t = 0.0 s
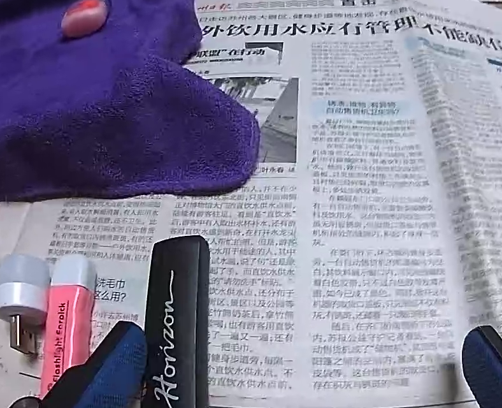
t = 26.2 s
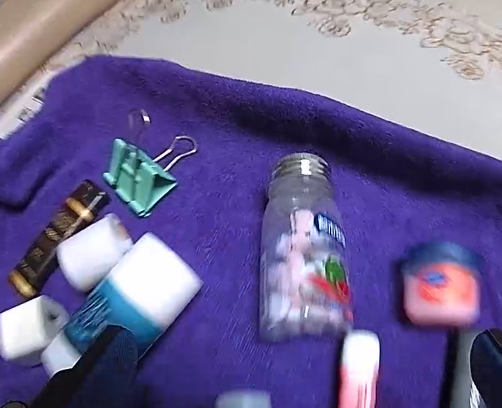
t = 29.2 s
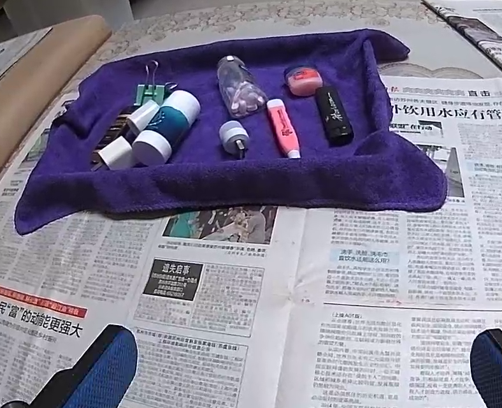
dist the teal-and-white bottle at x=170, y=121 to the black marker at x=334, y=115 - 14.9 centimetres
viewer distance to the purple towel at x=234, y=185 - 30.0 centimetres
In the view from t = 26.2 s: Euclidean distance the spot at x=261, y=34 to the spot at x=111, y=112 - 13.5 centimetres
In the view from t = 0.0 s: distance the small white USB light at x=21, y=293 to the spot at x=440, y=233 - 15.7 centimetres
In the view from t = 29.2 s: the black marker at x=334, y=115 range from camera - 34.4 centimetres
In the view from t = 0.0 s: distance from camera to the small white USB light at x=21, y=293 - 12.0 centimetres
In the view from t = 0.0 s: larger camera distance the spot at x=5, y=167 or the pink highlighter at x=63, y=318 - the spot at x=5, y=167
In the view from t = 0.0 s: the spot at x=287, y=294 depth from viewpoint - 13.3 centimetres
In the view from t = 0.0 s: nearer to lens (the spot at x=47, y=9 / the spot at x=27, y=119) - the spot at x=27, y=119
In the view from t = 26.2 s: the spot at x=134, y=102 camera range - 24.7 centimetres
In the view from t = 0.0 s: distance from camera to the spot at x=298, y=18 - 23.5 centimetres
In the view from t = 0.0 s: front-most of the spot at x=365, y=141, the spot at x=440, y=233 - the spot at x=440, y=233
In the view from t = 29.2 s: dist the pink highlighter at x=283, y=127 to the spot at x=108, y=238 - 18.1 centimetres
